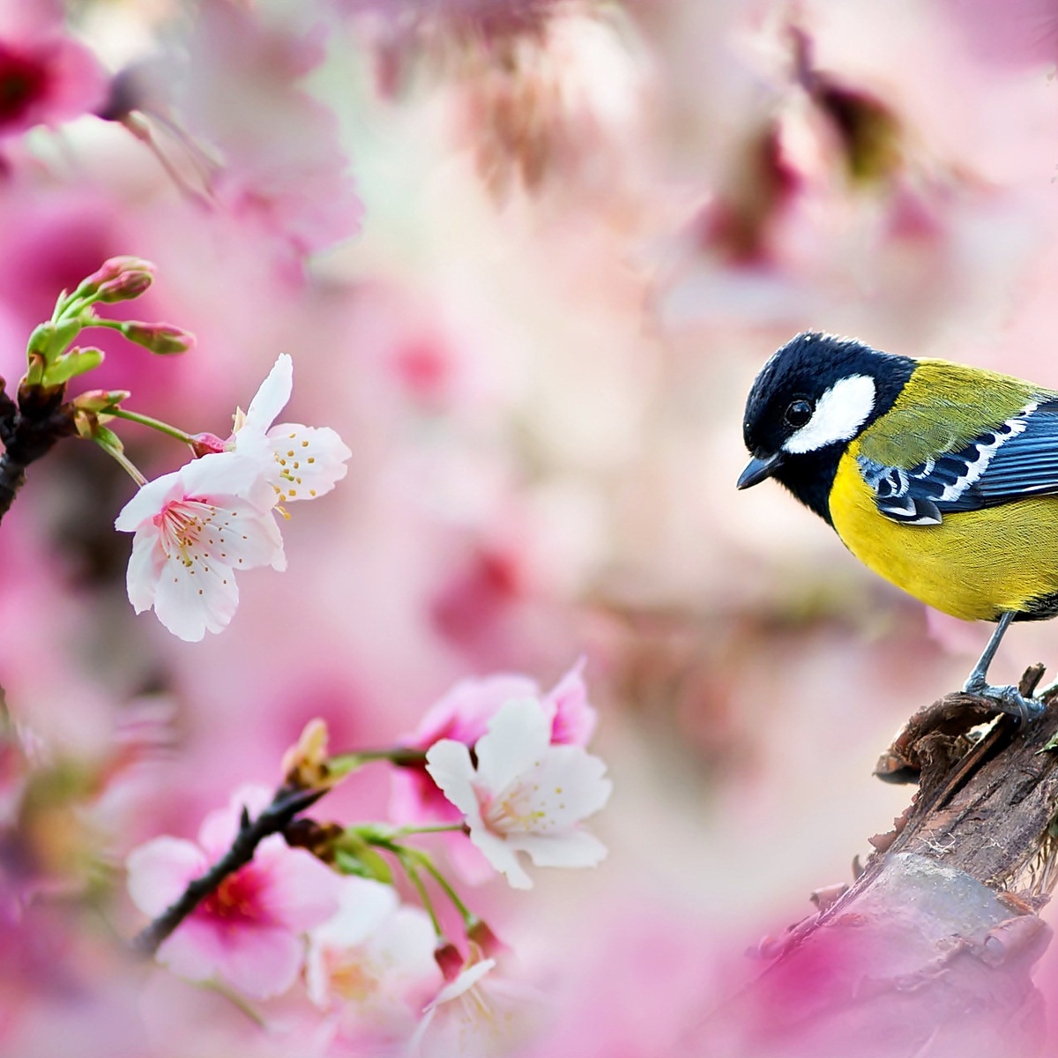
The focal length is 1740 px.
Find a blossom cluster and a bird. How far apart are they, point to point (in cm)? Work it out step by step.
Blossom cluster: at (357, 889), depth ~ 30.6 cm
Bird: at (987, 483), depth ~ 35.0 cm
Gap in the image plane ~ 13.9 cm
Depth gap = 35.0 - 30.6 = 4.4 cm
Total distance = sqrt(gap in the image plane**2 + depth gap**2) = sqrt(13.9**2 + 4.4**2) = 14.6 cm
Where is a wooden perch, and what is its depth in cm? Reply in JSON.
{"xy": [938, 896], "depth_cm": 30.0}
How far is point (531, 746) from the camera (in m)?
0.289
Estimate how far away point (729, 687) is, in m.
0.483
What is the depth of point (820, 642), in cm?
48.3
